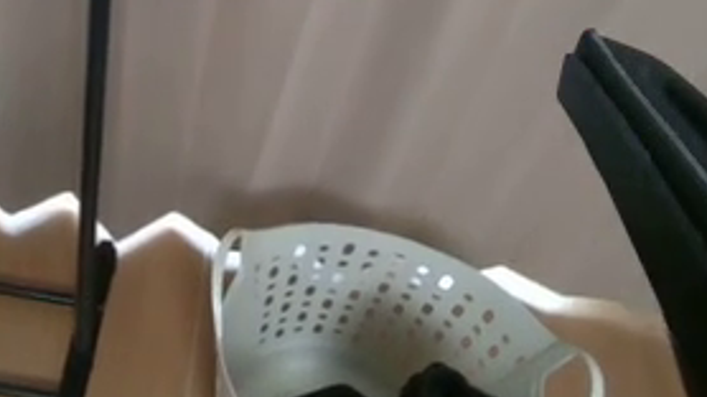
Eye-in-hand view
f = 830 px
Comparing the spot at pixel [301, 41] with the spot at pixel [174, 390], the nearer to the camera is the spot at pixel [301, 41].
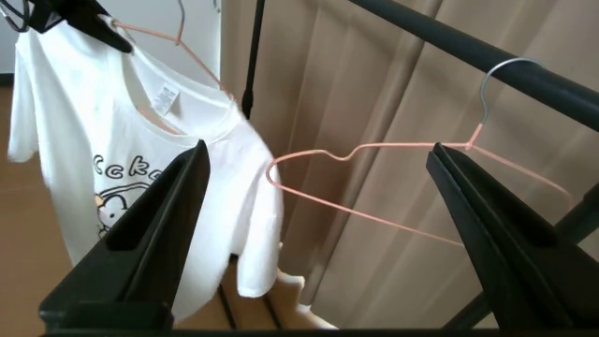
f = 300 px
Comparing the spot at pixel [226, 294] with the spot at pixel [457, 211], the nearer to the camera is the spot at pixel [457, 211].
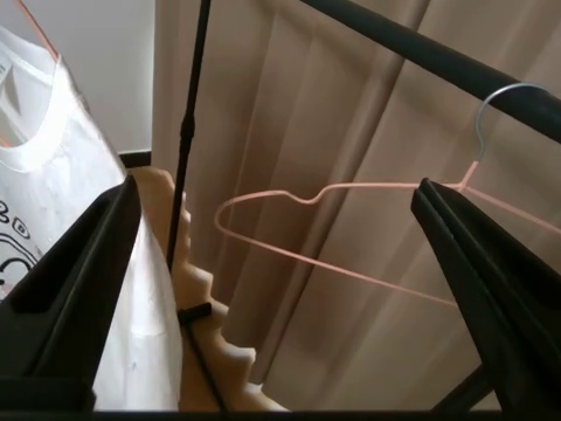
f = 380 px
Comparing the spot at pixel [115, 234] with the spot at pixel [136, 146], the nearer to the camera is the spot at pixel [115, 234].
